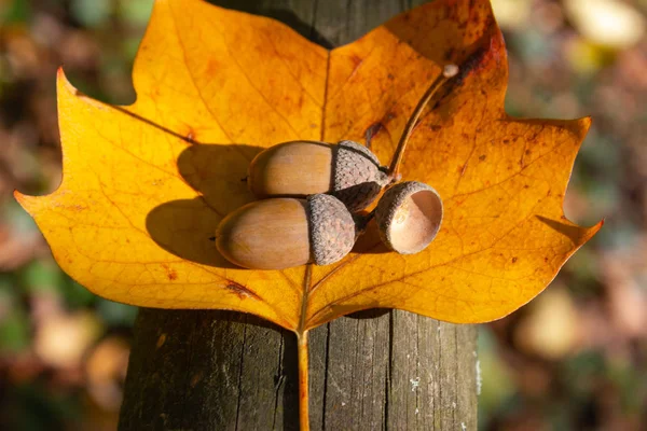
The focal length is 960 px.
In this image, the depth of the acorn cap at <409, 217> is roughly 8 inches.
